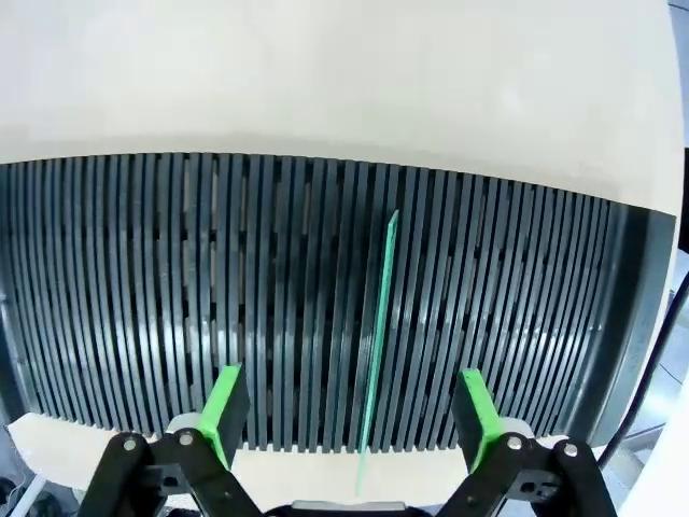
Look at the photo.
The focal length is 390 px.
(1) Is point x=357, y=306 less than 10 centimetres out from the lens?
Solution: No
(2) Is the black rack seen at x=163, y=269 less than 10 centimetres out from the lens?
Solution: No
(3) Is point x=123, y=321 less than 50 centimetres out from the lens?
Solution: Yes
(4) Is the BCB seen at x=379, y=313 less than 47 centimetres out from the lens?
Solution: Yes
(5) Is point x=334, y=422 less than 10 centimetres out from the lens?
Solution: No
